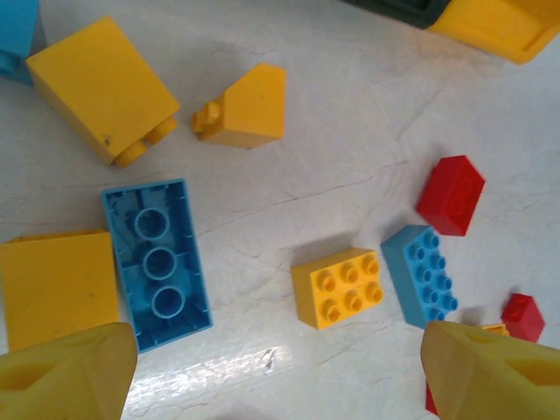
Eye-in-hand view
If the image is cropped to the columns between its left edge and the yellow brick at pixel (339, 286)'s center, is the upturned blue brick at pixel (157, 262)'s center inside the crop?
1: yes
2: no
1
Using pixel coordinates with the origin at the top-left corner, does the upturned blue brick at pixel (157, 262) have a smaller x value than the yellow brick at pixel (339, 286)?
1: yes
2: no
1
